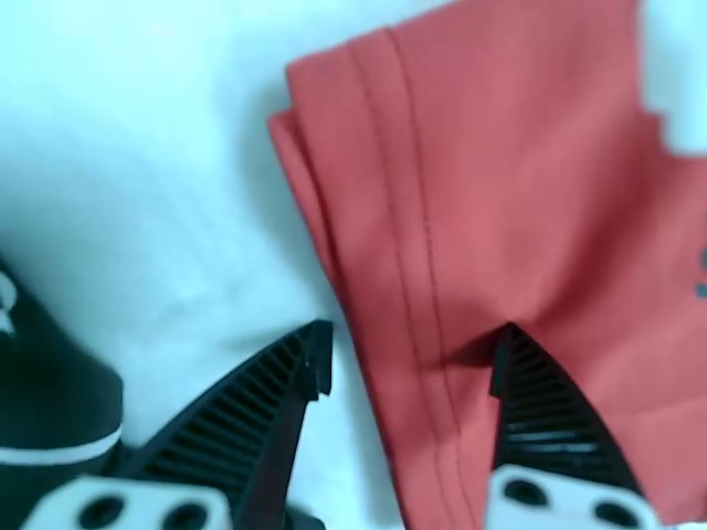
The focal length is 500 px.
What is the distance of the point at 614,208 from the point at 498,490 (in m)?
0.076

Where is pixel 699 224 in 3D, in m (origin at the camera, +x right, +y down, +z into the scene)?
(0.081, -0.010, 0.117)

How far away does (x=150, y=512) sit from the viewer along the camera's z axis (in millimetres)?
72

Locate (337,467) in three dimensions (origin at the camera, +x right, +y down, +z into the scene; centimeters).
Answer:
(-0.5, 6.3, 15.7)

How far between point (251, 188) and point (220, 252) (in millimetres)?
18

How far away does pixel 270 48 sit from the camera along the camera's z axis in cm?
9.9

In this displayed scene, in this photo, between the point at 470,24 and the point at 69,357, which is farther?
the point at 69,357

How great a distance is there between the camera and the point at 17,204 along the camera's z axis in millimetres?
110

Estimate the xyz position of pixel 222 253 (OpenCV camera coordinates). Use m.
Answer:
(-0.031, -0.003, 0.119)

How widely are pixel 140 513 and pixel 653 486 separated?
14.9cm

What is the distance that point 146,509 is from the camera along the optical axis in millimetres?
73

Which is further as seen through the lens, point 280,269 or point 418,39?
point 280,269

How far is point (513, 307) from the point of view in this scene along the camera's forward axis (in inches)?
5.02

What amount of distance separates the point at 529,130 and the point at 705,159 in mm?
39

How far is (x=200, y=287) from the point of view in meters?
0.123

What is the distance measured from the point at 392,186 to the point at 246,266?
0.040m

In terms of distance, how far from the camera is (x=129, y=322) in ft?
0.415

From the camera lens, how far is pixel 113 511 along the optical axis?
7.5 centimetres

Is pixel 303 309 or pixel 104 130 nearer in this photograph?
pixel 104 130

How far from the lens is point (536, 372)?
0.106 meters
